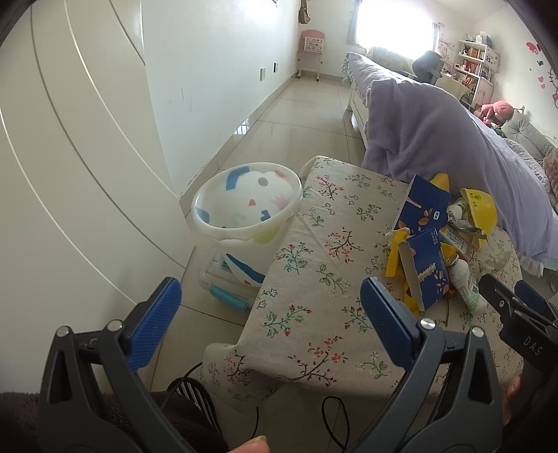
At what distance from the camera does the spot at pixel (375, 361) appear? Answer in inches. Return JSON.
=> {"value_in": 6.8}
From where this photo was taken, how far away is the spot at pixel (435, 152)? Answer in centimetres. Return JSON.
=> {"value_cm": 32.7}
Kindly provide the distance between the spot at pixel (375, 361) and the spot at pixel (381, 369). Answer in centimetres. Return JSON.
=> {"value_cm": 1.2}
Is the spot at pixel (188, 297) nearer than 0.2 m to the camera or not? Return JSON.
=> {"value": false}
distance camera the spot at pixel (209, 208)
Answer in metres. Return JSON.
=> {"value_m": 0.392}
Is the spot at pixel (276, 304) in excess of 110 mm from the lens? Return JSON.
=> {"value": true}
